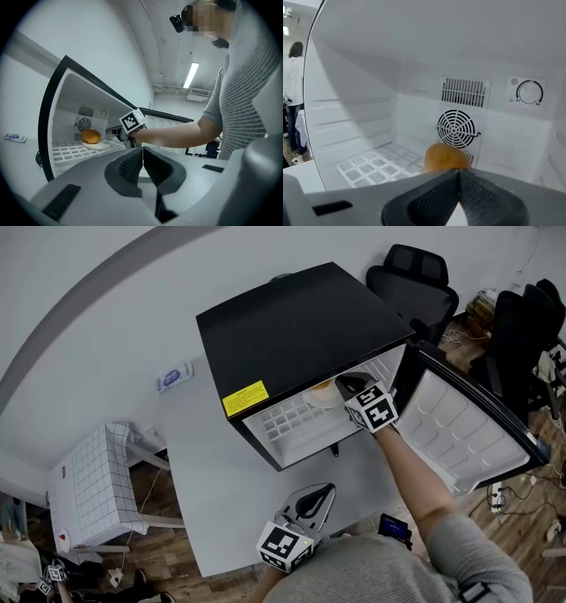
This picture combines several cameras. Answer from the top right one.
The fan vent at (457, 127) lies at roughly 23cm from the camera.
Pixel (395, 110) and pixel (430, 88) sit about 12cm from each other.
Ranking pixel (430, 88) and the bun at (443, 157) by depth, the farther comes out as pixel (430, 88).
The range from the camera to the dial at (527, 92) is 15cm.
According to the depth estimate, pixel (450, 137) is 24cm from the camera.
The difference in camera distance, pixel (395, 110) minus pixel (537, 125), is 19cm.
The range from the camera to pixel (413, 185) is 8cm.
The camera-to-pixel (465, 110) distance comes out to 22cm.
